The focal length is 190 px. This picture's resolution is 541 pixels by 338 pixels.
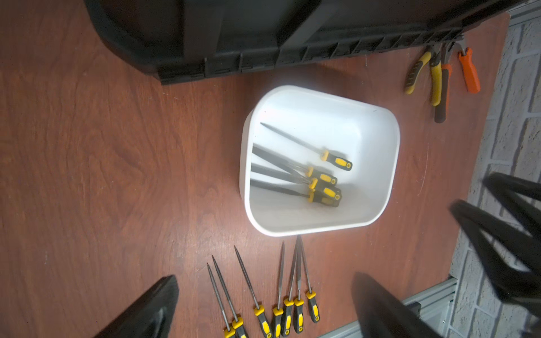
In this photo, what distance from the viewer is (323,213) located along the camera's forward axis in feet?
0.974

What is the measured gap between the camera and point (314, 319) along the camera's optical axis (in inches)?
14.30

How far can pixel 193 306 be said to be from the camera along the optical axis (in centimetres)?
27.5

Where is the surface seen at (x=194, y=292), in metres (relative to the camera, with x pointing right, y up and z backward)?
(-0.103, -0.159, -0.271)

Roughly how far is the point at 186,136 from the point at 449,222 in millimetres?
718

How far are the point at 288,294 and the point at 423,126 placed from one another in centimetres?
43.9

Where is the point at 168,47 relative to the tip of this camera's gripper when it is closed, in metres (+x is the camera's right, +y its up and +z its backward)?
(-0.060, 0.122, -0.020)

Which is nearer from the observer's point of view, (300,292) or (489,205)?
(300,292)

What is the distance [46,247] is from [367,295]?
0.978ft

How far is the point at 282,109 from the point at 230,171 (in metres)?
0.110

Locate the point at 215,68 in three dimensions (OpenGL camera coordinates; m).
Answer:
(-0.037, 0.072, -0.139)

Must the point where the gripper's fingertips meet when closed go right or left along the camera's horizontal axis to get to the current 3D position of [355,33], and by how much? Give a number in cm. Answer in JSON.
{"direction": "right", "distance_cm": 7.9}

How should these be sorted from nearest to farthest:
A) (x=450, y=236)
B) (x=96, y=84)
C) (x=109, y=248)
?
(x=96, y=84)
(x=109, y=248)
(x=450, y=236)

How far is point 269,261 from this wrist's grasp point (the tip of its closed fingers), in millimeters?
237

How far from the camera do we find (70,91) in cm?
18.5

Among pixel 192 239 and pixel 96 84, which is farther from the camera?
pixel 192 239

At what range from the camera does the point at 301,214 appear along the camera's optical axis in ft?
0.929

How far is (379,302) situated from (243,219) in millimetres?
224

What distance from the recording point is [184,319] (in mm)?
273

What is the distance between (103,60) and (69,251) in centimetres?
19.4

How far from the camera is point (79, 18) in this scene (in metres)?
0.180

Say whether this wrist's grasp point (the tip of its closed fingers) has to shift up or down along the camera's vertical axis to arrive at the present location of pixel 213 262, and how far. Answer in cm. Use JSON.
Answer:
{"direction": "down", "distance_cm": 7.0}

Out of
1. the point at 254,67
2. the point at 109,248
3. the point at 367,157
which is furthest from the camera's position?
the point at 367,157

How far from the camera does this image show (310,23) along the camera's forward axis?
11.7 cm

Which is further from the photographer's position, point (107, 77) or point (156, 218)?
point (156, 218)

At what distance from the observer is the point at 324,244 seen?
1.180ft

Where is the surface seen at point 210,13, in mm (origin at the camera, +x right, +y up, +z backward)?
(-25, 67, -84)
